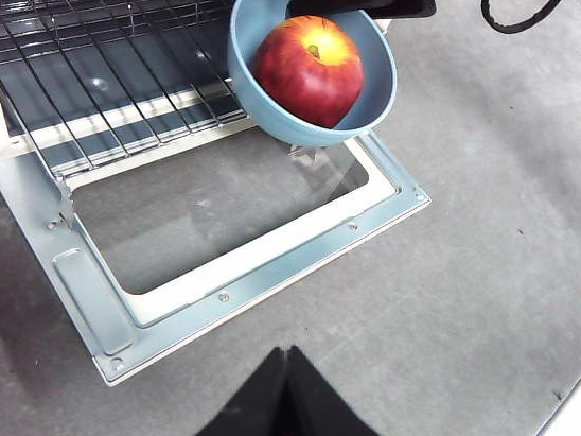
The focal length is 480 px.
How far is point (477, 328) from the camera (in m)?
0.421
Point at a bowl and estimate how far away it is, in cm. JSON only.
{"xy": [259, 10], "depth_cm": 34.2}
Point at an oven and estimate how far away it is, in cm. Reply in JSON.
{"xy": [164, 215], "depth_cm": 38.0}
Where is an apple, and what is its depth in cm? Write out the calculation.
Pixel: (307, 62)
Edges: (269, 33), (354, 101)
Apparent size = √((354 − 269)² + (101 − 33)²) = 109 px
Physical size ≈ 7.5 cm
Distance from the camera = focal length × physical size ÷ apparent size = 480 × 7.5 ÷ 109 = 33.0 cm
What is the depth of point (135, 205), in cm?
37.6
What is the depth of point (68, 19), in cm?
40.0
